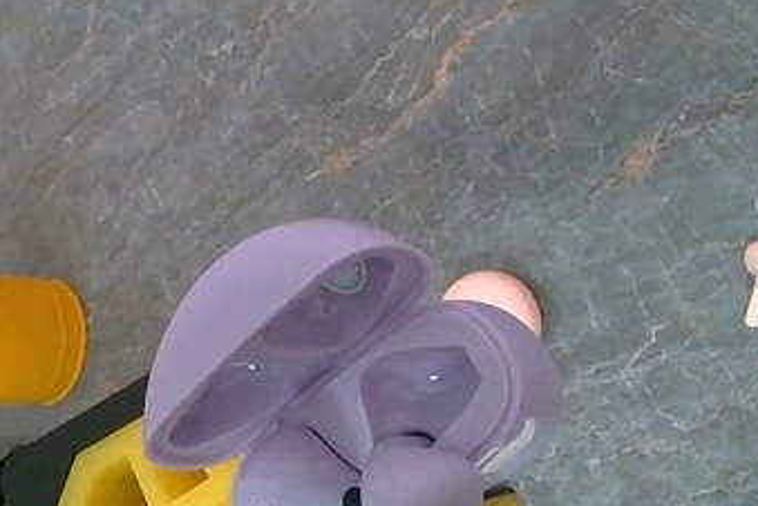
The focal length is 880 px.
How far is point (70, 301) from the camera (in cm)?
63.3
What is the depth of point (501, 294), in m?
0.390
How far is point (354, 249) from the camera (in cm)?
10.4
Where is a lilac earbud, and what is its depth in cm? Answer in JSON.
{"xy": [419, 489], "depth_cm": 9.5}
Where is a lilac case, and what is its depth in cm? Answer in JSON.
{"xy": [316, 325], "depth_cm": 11.3}
